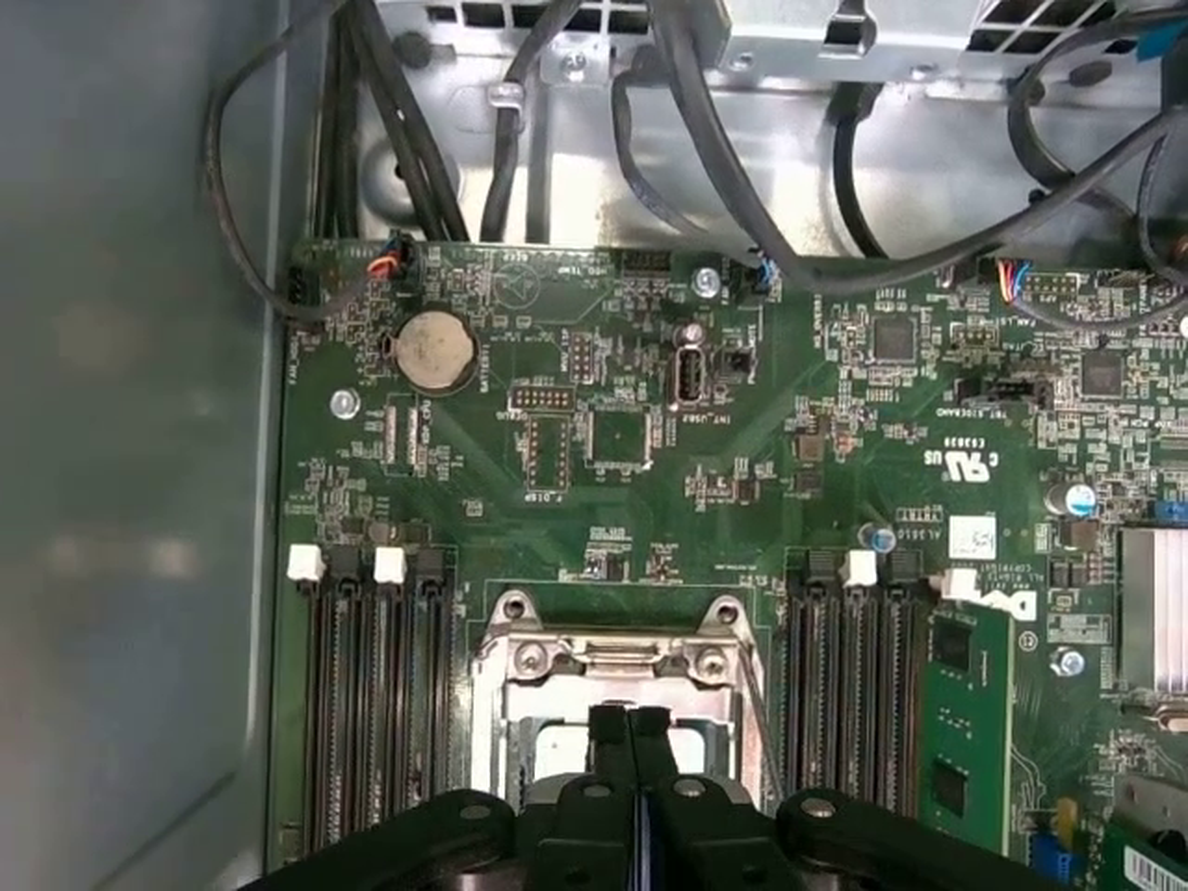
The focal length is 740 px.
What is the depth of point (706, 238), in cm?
20.8
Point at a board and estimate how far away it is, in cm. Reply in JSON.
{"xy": [555, 374], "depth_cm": 19.6}
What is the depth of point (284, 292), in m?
0.19
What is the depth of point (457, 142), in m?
0.21
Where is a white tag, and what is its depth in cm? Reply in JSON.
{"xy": [969, 539], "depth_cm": 19.7}
